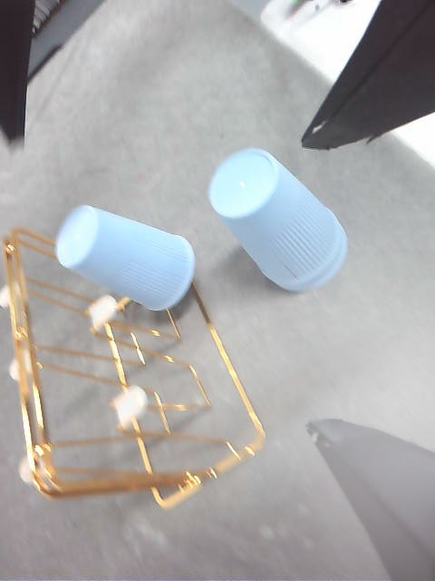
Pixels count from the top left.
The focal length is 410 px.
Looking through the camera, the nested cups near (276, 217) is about 0.305 m away.
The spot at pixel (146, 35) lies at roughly 0.707 m from the camera.
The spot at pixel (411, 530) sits 0.076 m from the camera.
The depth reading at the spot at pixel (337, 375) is 0.357 m.
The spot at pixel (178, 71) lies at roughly 0.625 m from the camera.
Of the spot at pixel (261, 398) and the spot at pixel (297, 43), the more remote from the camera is the spot at pixel (297, 43).
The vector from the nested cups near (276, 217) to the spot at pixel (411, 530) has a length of 0.248 m.
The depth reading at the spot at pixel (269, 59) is 0.528 m.
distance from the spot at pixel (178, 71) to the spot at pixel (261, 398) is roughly 0.501 m
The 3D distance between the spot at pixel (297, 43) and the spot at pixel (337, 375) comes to 0.405 m.
